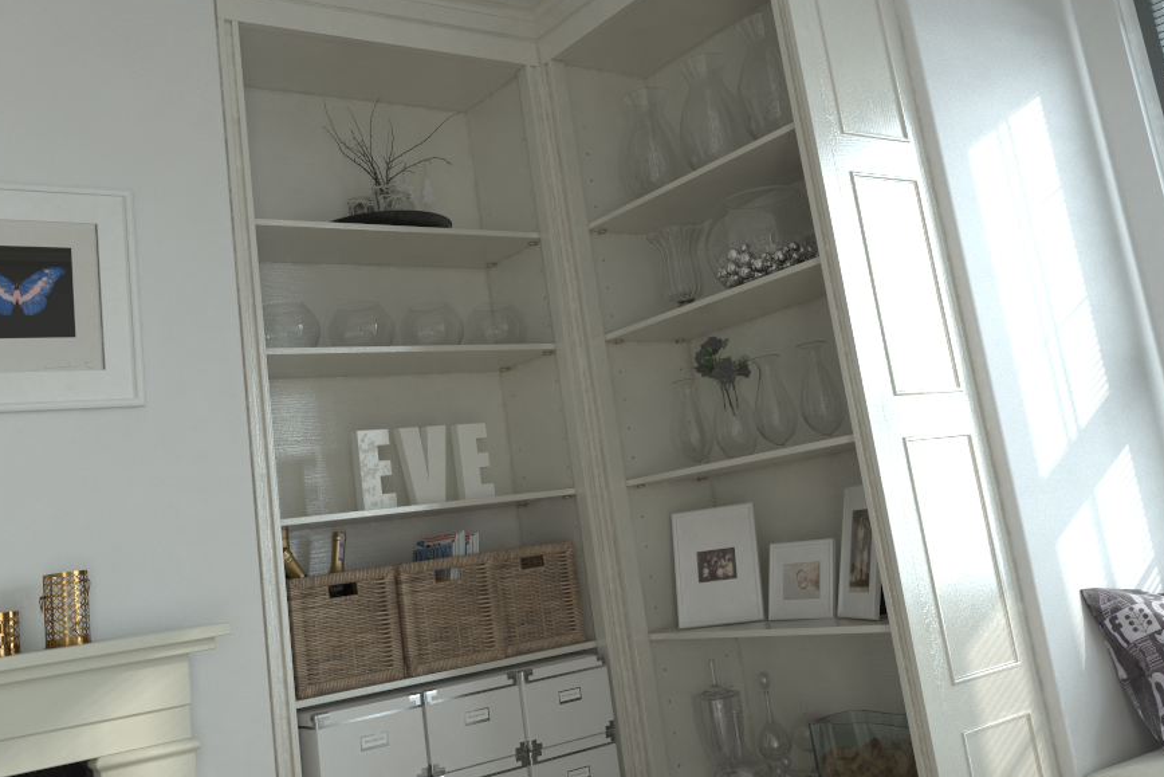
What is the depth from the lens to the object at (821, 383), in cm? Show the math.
Opposite edges: (810, 341), (827, 437)
Physical size parallel to the image plane ≈ 24.0 cm
Size in pixels = √((827 - 810)² + (437 - 341)²) = 97 px
Focal length ≈ 1190 px
Depth = focal length × physical size / size in pixels = 1190 × 24.0 / 97 = 294.4 cm
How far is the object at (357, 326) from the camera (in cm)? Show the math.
Opposite edges: (328, 327), (395, 326)
Physical size parallel to the image plane ≈ 17.8 cm
Size in pixels = √((395 - 328)² + (327 - 326)²) = 67 px
Depth = focal length × physical size / size in pixels = 1190 × 17.8 / 67 = 316.1 cm
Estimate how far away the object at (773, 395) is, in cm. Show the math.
Opposite edges: (760, 355), (783, 446)
Physical size parallel to the image plane ≈ 24.0 cm
Size in pixels = √((783 - 760)² + (446 - 355)²) = 94 px
Depth = focal length × physical size / size in pixels = 1190 × 24.0 / 94 = 303.8 cm
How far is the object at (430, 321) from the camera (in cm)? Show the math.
Opposite edges: (399, 325), (463, 323)
Physical size parallel to the image plane ≈ 17.7 cm
Size in pixels = √((463 - 399)² + (325 - 323)²) = 64 px
Depth = focal length × physical size / size in pixels = 1190 × 17.7 / 64 = 329.1 cm
